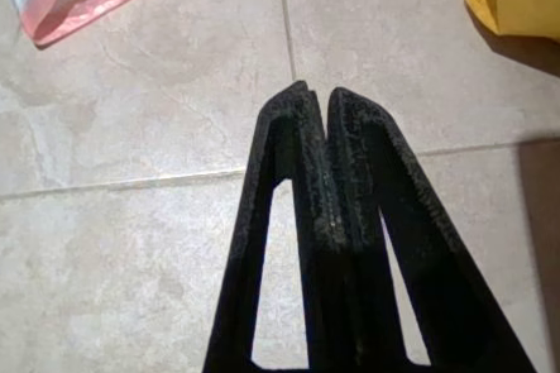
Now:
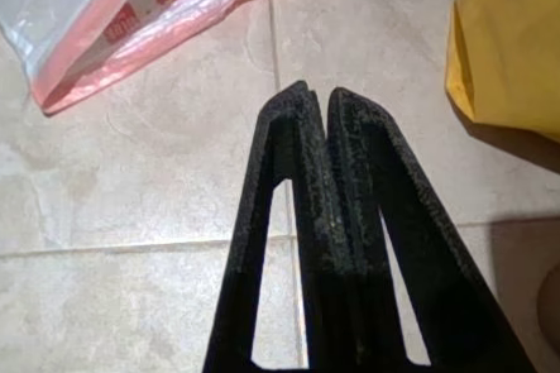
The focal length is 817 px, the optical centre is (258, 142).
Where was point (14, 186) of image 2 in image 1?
[8, 124]
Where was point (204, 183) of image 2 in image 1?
[210, 113]
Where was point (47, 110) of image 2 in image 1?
[39, 42]
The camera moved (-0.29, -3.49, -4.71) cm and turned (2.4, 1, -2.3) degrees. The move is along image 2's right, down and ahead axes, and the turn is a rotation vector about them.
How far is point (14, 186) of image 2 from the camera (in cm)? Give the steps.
In image 1: (8, 124)
Lens distortion: small
Corrected for the turn = (8, 124) rotated by (-2.4, -1, 2.3) degrees = (-7, 148)
Shift in y = 148 - 186 = -38 px
Pixels from centre = 148 - 142 = 6 px
Depth = (focal length · move down - pixels from centre · move ahead) / shift = (817 · (-3.49) - 6 · (-4.71)) / (-38) = (-2851.33 - (-28.26)) / (-38) = -2823.07 / (-38) = 74.3 cm
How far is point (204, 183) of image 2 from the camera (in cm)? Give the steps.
In image 1: (210, 113)
Lens distortion: small
Corrected for the turn = (210, 113) rotated by (-2.4, -1, 2.3) degrees = (196, 145)
Shift in y = 145 - 183 = -38 px
Pixels from centre = 145 - 142 = 3 px
Depth = (focal length · move down - pixels from centre · move ahead) / shift = (817 · (-3.49) - 3 · (-4.71)) / (-38) = (-2851.33 - (-14.13)) / (-38) = -2837.2 / (-38) = 74.7 cm
